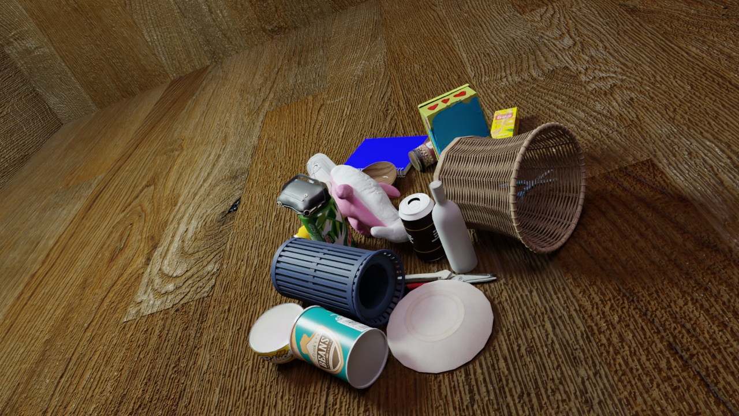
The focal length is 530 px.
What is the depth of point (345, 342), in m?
0.860
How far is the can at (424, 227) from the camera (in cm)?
104.3
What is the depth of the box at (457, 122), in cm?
114.2
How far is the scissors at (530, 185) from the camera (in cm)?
111.6
